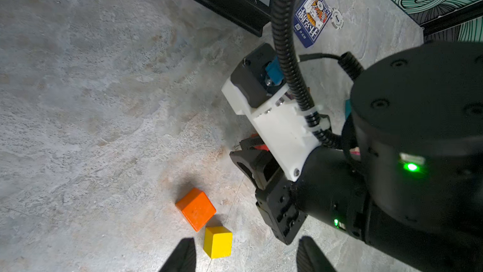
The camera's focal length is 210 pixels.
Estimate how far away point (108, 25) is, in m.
0.22
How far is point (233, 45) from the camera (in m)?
0.30
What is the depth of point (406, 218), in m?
0.11
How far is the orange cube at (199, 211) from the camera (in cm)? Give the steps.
Actual span ≈ 3.5 cm
Edge pixels: (186, 194), (207, 221)
Span in pixels = √((207 - 186)² + (221 - 194)²) = 34 px
Distance from the camera = focal length · actual span / span in pixels = 210 · 3.5 / 34 = 21.6 cm
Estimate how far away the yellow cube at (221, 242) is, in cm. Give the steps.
Actual span ≈ 3.2 cm
Edge pixels: (204, 242), (231, 242)
Span in pixels = 231 - 204 = 27 px
Distance from the camera = focal length · actual span / span in pixels = 210 · 3.2 / 27 = 24.9 cm
